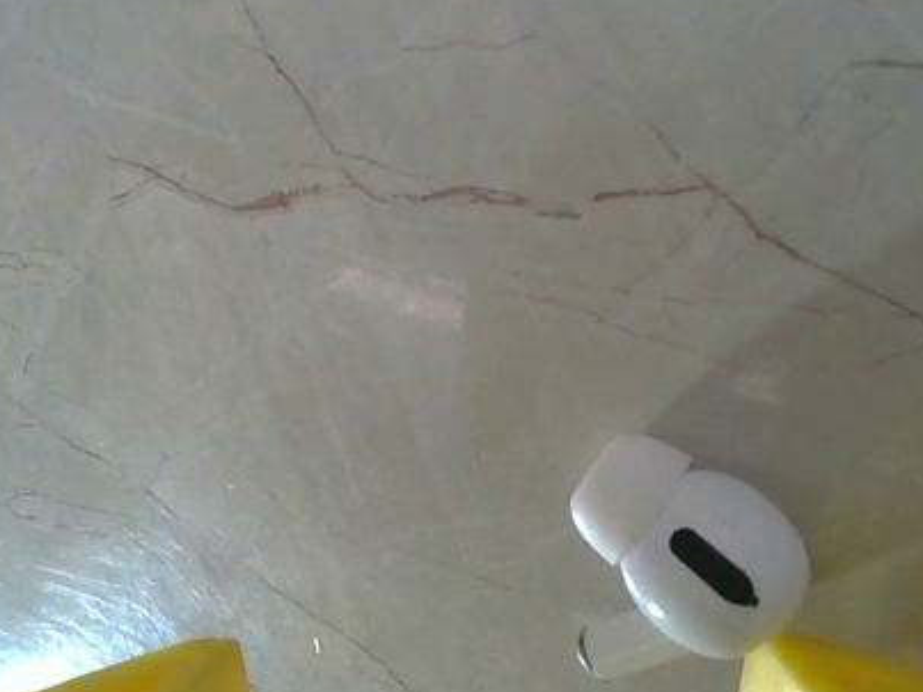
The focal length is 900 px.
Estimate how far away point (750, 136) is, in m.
0.073
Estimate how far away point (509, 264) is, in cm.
8.8
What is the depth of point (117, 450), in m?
0.130
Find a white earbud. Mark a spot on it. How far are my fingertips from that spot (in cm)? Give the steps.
Where the fingertips would meet: at (491, 684), depth ≈ 9.3 cm
White earbud: at (708, 557), depth ≈ 8.4 cm
Forward = object depth − fingertip depth = 8.4 − 9.3 = -0.9 cm
Right of the fingertips ≈ 2.0 cm
Down from the fingertips ≈ -1.5 cm
Distance = √(forward² + right² + down²) = √((-0.9)² + 2.0² + (-1.5)²) = 2.7 cm
